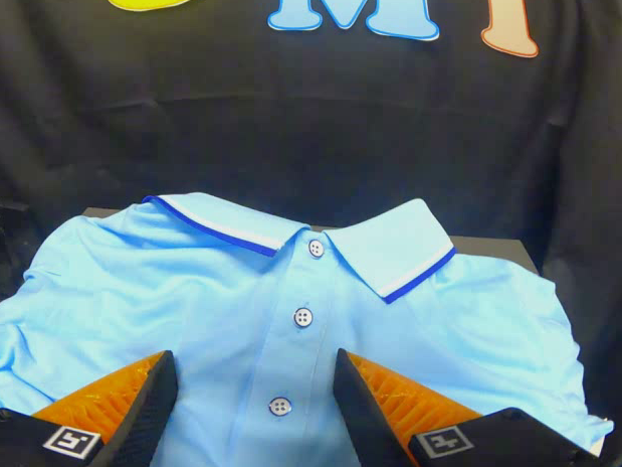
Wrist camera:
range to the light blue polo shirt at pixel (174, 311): 0.15 meters
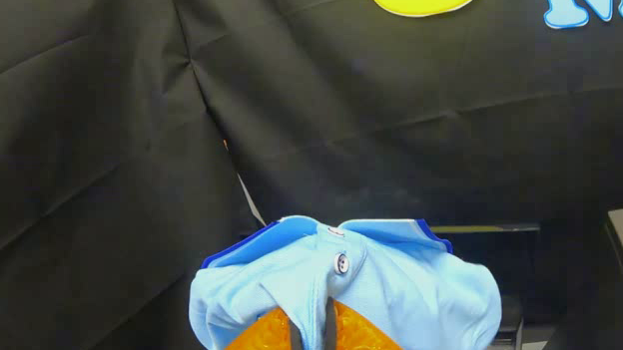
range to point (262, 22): 0.75 meters
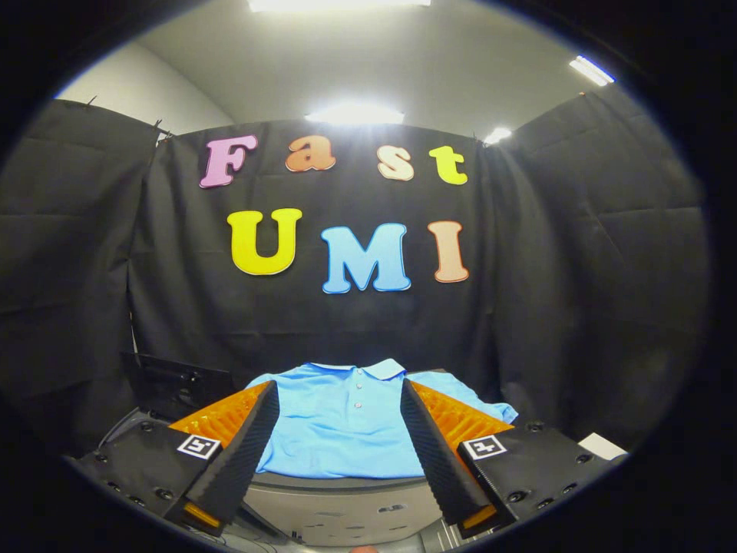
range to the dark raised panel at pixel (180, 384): 0.39 meters
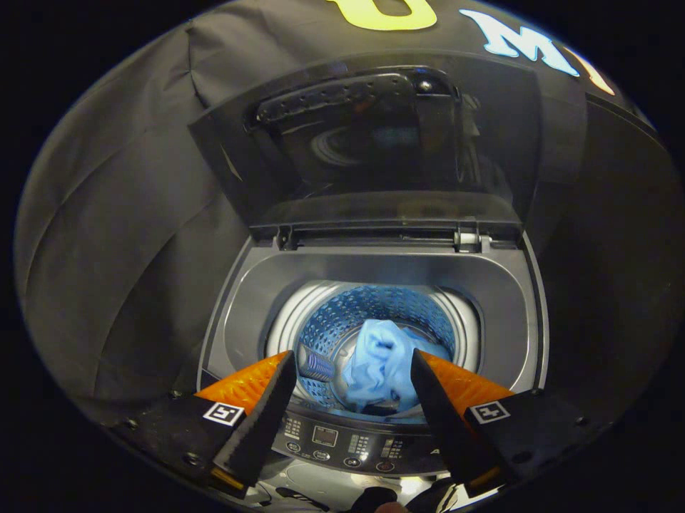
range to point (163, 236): 0.50 meters
